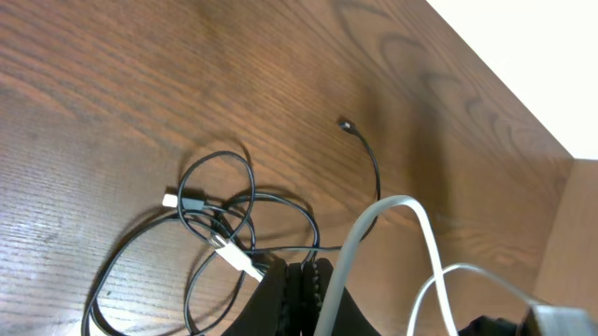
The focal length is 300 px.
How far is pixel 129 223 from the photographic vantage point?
301 millimetres

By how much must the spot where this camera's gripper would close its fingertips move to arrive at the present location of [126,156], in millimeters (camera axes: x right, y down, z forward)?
(-168, -46, 196)

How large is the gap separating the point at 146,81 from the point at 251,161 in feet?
0.45

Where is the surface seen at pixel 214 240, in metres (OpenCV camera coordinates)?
(-0.100, 0.082, 0.348)

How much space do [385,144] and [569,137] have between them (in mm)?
623

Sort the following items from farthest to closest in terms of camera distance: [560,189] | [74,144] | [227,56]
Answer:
[560,189], [227,56], [74,144]

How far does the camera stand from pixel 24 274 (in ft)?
0.87

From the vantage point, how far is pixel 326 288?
0.07 m

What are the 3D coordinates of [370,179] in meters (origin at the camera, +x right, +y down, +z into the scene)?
(0.105, 0.017, 0.462)

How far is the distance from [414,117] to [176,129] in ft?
1.20

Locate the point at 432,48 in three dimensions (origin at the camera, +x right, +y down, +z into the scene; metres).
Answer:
(0.214, -0.197, 0.493)

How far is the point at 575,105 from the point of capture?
0.61m

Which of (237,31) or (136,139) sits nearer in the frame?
(136,139)

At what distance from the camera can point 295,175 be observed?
0.39 m

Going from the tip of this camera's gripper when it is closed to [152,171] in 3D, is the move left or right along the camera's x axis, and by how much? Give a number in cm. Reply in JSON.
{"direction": "left", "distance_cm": 14.9}

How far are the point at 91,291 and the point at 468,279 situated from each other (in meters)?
0.68

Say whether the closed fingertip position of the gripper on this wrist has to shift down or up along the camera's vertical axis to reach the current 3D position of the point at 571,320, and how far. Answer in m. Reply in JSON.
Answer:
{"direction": "down", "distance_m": 0.041}

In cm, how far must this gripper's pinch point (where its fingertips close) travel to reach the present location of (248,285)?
31.2

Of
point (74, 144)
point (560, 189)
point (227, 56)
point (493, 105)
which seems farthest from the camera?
point (560, 189)

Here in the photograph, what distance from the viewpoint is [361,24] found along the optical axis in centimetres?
41.3

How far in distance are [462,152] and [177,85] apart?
0.51m

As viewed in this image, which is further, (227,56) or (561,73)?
(561,73)

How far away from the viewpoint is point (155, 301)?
32.4 cm

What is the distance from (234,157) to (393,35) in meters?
0.30

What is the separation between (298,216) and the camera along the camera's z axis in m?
0.40

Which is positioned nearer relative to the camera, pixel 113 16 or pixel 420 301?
pixel 113 16

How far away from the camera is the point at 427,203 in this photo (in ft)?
1.78
